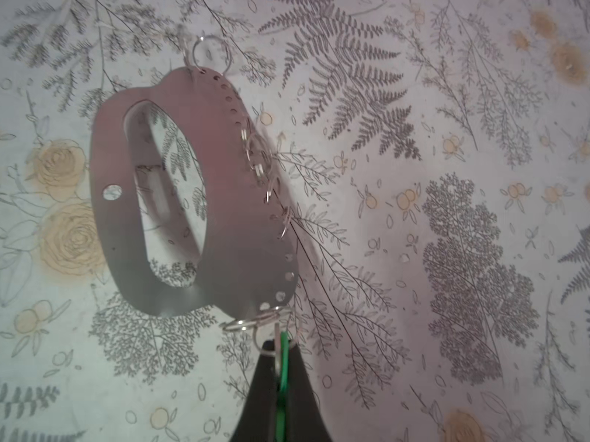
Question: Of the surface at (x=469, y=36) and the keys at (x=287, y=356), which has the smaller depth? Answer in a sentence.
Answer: Comparing the surface at (x=469, y=36) with the keys at (x=287, y=356), the nearer to the camera is the keys at (x=287, y=356).

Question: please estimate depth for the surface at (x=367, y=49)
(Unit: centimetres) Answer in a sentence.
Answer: From the viewpoint of this photo, the surface at (x=367, y=49) is 19.2 cm away.

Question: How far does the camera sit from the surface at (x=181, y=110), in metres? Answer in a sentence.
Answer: The estimated depth of the surface at (x=181, y=110) from the camera is 0.145 m.

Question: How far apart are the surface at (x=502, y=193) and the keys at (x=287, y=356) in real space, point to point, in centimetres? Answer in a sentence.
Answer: Between the surface at (x=502, y=193) and the keys at (x=287, y=356), the distance is 20.8 cm.

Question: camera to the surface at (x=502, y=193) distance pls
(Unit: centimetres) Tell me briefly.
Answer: The surface at (x=502, y=193) sits 19.9 cm from the camera.

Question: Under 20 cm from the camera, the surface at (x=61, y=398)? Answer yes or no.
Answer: Yes

